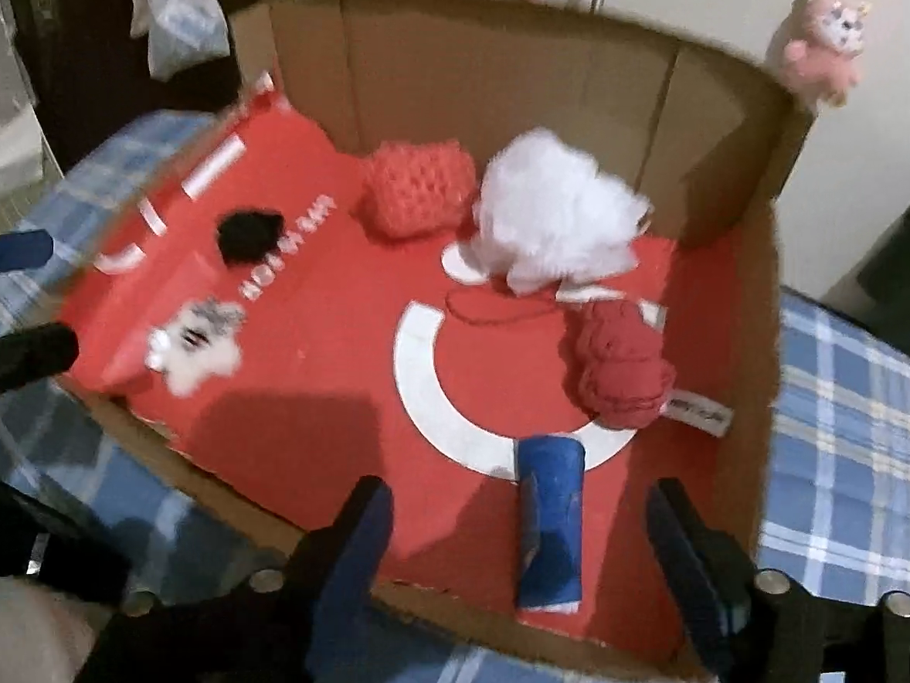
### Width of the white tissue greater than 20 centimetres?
No.

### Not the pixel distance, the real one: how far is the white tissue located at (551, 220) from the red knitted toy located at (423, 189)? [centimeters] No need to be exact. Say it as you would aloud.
Eight centimetres.

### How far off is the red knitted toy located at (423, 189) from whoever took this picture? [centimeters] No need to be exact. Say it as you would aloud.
Twenty-five centimetres.

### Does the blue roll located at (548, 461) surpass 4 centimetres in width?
No.

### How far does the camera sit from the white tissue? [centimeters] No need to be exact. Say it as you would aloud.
Twenty-three centimetres.

